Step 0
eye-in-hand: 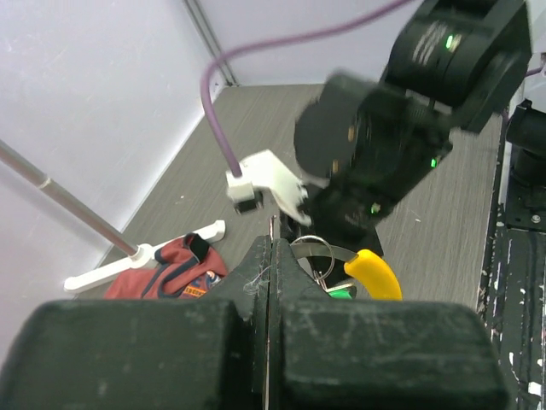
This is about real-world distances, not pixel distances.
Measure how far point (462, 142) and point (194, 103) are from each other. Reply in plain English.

The segment joining point (462, 142) and point (194, 103) has a length of 674 mm.

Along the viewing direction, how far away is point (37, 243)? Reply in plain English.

The range from the camera to point (37, 243) is 636 mm.

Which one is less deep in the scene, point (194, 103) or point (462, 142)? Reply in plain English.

Comparing point (194, 103) with point (462, 142), the nearer to the camera is point (462, 142).

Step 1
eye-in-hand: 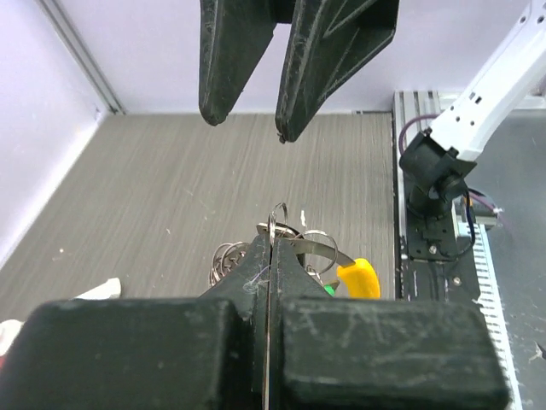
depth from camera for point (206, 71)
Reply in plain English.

In camera coordinates, point (206, 71) has a depth of 128 mm.

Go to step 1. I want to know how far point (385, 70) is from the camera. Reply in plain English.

Relative to the camera, point (385, 70) sits at a depth of 695 mm.

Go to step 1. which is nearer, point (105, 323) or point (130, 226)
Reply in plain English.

Looking at point (105, 323) and point (130, 226), what sits nearer the lens is point (105, 323).

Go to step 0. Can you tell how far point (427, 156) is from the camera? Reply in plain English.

From the lens, point (427, 156) is about 241 mm away.

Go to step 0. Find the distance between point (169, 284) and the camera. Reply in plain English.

The distance from the camera to point (169, 284) comes out to 568 mm.

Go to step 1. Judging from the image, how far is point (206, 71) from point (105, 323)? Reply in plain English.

Point (206, 71) and point (105, 323) sit about 115 mm from each other.

